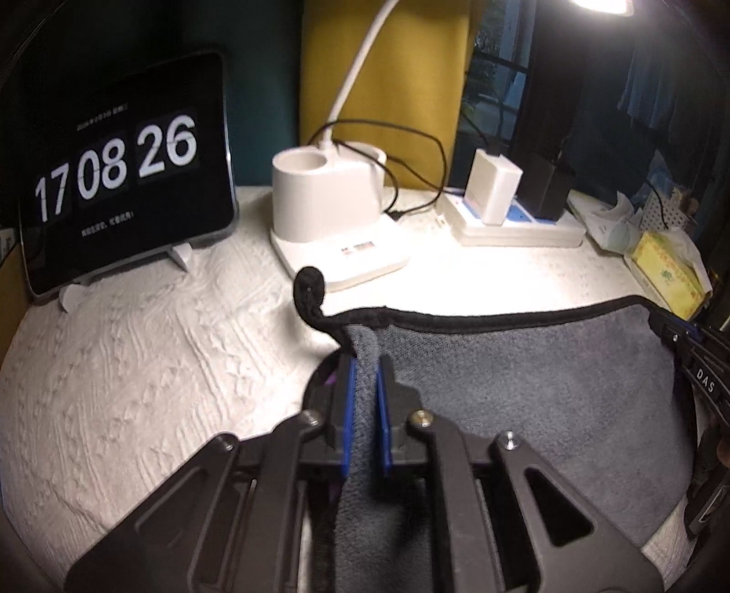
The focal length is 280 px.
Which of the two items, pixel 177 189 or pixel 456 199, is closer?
pixel 177 189

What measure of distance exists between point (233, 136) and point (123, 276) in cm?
17.3

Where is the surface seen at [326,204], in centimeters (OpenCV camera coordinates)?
(-2.6, -6.6, 19.6)

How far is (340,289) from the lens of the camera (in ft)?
0.63

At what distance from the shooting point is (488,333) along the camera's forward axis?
150mm

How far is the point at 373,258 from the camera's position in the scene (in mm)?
210

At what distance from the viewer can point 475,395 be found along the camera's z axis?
0.12 meters

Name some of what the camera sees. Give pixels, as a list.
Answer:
- white textured desk [114, 365]

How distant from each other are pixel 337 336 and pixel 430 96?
0.21 m

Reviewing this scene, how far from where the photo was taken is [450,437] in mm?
68

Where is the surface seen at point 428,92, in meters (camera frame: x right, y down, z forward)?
(0.056, -0.172, 0.189)

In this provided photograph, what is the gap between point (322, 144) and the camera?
194 millimetres

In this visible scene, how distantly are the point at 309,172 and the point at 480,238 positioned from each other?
0.16 m

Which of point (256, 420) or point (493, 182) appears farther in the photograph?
point (493, 182)

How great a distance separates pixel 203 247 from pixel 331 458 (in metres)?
0.21

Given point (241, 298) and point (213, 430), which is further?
point (241, 298)

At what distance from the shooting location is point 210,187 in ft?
0.64

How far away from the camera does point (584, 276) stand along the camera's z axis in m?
0.23
